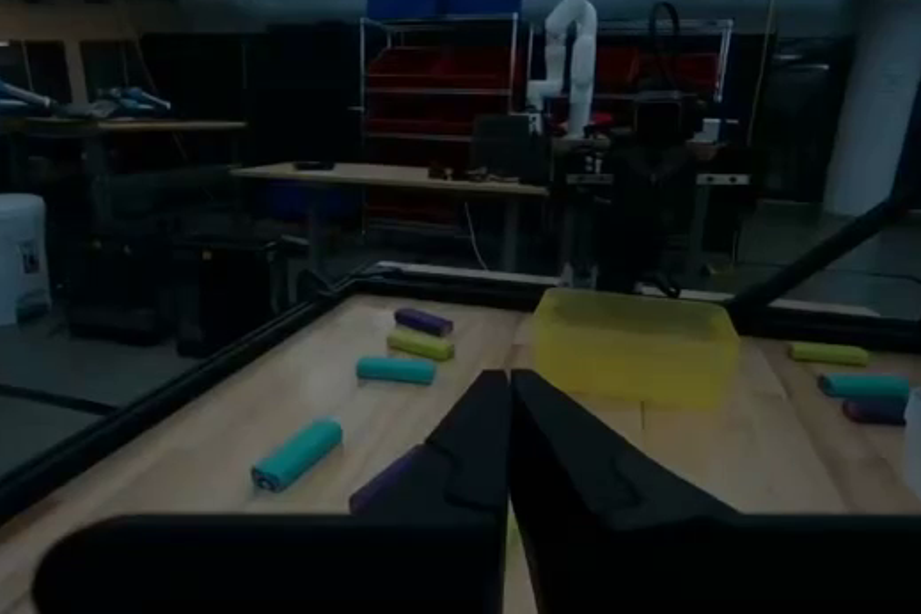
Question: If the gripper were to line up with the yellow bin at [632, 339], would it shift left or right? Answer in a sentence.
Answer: In the photo, the yellow bin is found to the right of the gripper.

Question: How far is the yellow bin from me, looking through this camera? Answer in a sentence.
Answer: From the viewpoint of this photo, the yellow bin is 20.6 inches away.

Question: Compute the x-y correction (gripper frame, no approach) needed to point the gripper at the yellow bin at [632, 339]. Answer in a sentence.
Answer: To line the gripper up with the yellow bin at [632, 339] in its own frame, it should move 5.8 inches to the right and 6.2 inches down.

